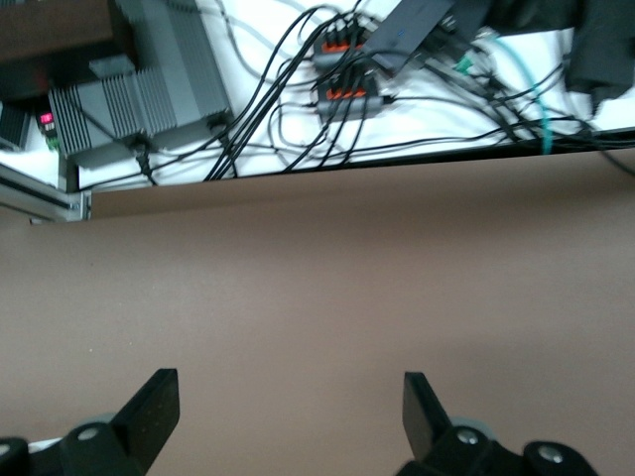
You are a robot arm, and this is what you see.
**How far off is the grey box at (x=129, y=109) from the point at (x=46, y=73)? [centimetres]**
11.2 centimetres

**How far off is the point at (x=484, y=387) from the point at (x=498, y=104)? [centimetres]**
40.6 centimetres

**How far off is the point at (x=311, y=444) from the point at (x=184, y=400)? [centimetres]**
17.9 centimetres

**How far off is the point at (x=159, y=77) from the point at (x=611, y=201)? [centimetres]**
67.3 centimetres

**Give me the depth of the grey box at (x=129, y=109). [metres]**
0.538 metres

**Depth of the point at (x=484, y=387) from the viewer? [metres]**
0.502 metres

